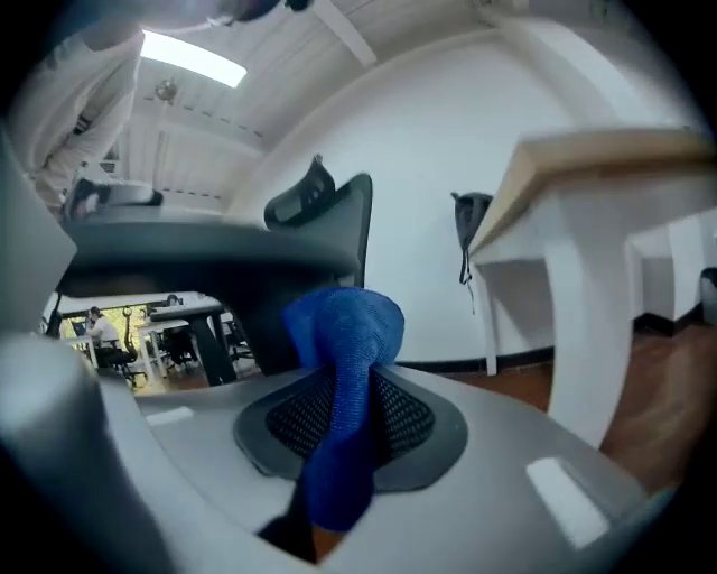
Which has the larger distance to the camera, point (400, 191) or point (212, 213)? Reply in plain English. Point (212, 213) is the more distant one.
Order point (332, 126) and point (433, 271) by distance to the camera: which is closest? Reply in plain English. Point (433, 271) is nearer.
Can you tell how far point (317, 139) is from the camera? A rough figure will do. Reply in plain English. That's 123 cm.
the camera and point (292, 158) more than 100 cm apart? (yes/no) yes
